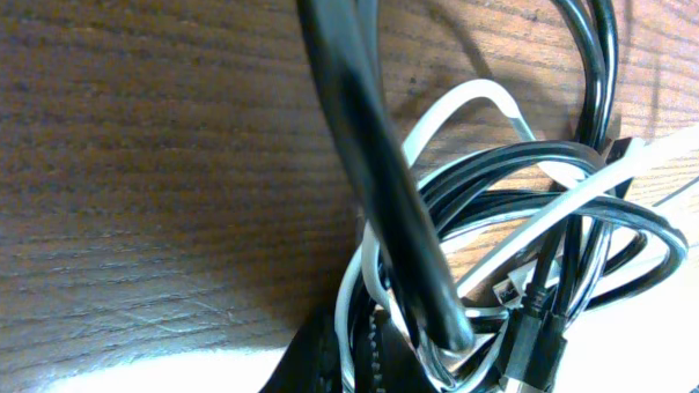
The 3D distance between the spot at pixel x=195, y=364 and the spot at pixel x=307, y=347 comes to 0.031 m.
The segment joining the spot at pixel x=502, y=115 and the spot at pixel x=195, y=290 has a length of 0.087 m.
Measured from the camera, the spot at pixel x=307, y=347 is 0.071 m away.
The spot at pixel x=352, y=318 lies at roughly 0.091 m from the camera.
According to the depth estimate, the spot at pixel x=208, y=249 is 0.074 m from the camera.
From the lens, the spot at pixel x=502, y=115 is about 0.101 m away.
